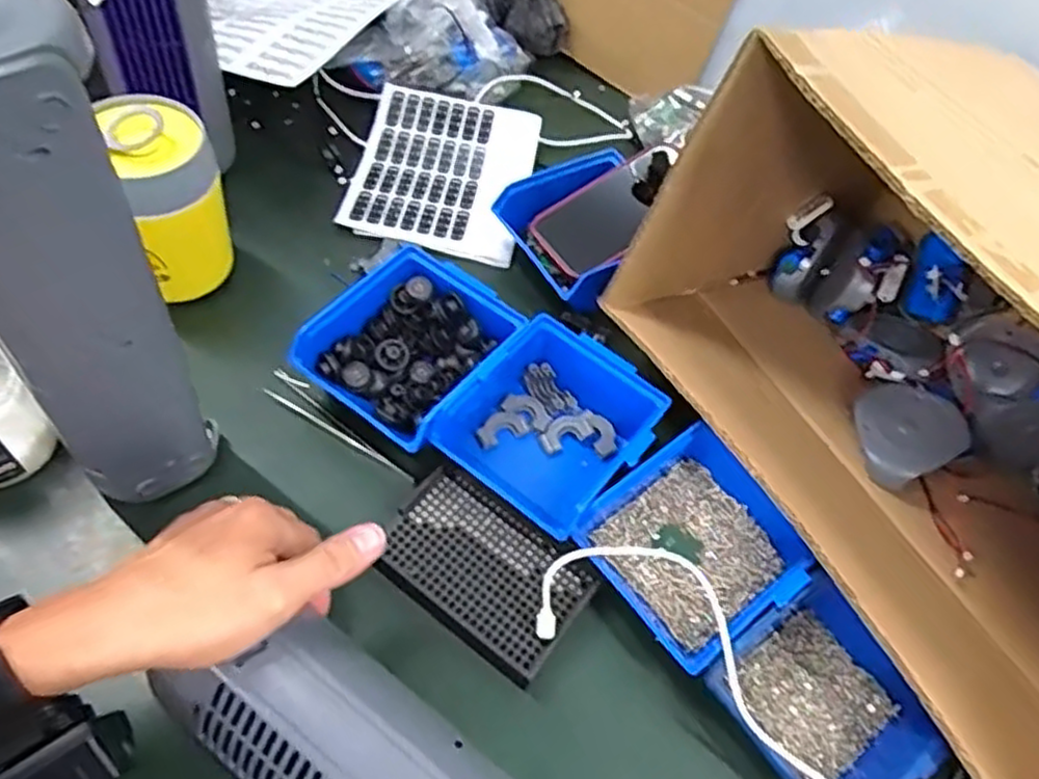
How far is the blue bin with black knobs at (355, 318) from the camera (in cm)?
55.8
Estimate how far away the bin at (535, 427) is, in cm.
53.7
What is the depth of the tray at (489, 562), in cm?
49.9
